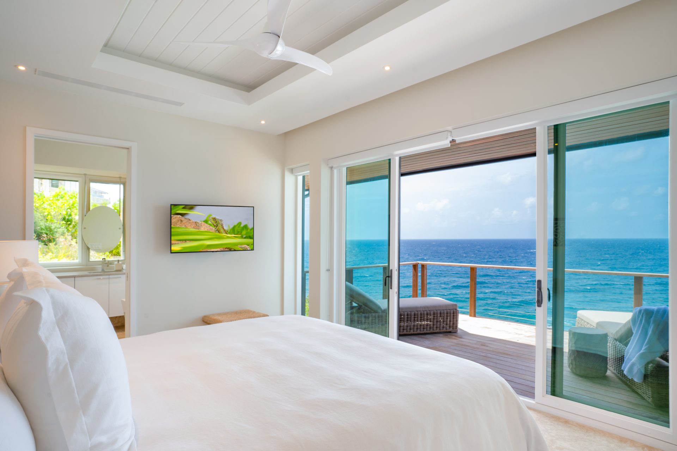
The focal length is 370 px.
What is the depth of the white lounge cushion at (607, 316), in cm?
242.4
